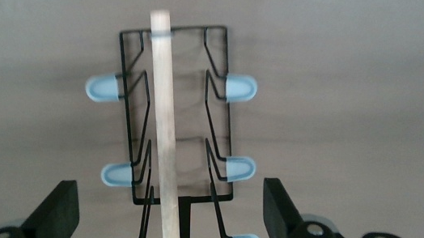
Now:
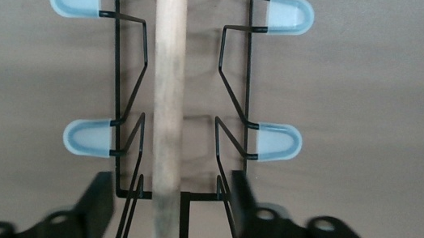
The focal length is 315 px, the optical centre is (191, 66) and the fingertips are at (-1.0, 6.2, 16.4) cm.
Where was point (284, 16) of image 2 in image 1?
[237, 88]
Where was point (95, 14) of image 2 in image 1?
[115, 99]
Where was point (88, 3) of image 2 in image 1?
[110, 91]
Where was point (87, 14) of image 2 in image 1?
[111, 99]
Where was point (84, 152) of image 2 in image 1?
[115, 184]
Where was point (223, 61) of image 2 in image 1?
[208, 95]
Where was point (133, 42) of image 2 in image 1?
[138, 86]
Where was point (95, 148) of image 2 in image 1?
[122, 181]
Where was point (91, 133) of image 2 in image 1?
[118, 171]
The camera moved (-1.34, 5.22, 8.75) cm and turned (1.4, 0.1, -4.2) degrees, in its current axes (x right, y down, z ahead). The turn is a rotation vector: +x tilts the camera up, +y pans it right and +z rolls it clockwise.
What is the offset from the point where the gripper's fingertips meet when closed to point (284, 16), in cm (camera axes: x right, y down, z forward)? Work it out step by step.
Same point in image 1: (237, 88)
Lens distortion: small
Corrected for the turn = (237, 88) rotated by (-1.4, -0.1, 4.2) degrees = (235, 99)
Parallax in y = 99 - 16 = 83 px
Pixels from centre = 99 - 66 = 33 px
Depth = (focal length · move down - pixels from centre · move ahead) / parallax = (315 · 5.22 - 33 · 8.75) / 83 = (1644.3 - 288.75) / 83 = 1355.55 / 83 = 16.3 cm
Right of the camera = (x - centre x) · depth / focal length = (284 - 191) · 16.3 / 315 = 4.8 cm
Down from the camera = (y - centre y) · depth / focal length = (16 - 66) · 16.3 / 315 = -2.6 cm
From the fingertips = (right, down, depth) - fingertips = (4.8, -2.6, 16.3) - (-1.0, 6.2, 16.4) = (5.8, -8.8, -0.1) cm
Between the fingers? no
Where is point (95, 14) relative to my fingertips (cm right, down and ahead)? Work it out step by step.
Same point in image 1: (115, 99)
Lens distortion: small
Corrected for the turn = (115, 99) rotated by (-1.4, -0.1, 4.2) degrees = (112, 101)
Parallax in y = 101 - 14 = 87 px
Pixels from centre = 101 - 66 = 35 px
Depth = (focal length · move down - pixels from centre · move ahead) / parallax = (315 · 5.22 - 35 · 8.75) / 87 = (1644.3 - 306.25) / 87 = 1338.05 / 87 = 15.4 cm
Right of the camera = (x - centre x) · depth / focal length = (95 - 191) · 15.4 / 315 = -4.7 cm
Down from the camera = (y - centre y) · depth / focal length = (14 - 66) · 15.4 / 315 = -2.5 cm
From the fingertips = (right, down, depth) - fingertips = (-4.7, -2.5, 15.4) - (-1.0, 6.2, 16.4) = (-3.7, -8.7, -1.0) cm
Between the fingers? no
